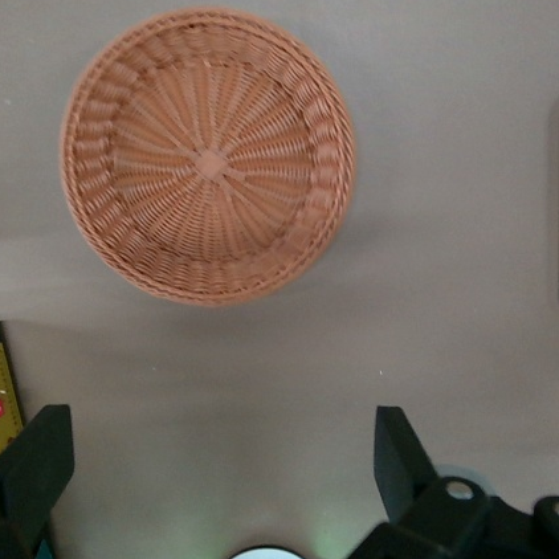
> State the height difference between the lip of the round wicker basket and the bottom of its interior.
roughly 4.8 centimeters
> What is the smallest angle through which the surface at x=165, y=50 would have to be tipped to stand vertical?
roughly 34 deg
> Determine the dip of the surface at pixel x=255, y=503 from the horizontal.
roughly 0 deg
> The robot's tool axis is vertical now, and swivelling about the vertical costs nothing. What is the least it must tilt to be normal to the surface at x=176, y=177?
roughly 1 deg
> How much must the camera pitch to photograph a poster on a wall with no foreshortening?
roughly 73 deg
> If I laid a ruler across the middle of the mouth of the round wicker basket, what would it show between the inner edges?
roughly 27.6 centimeters
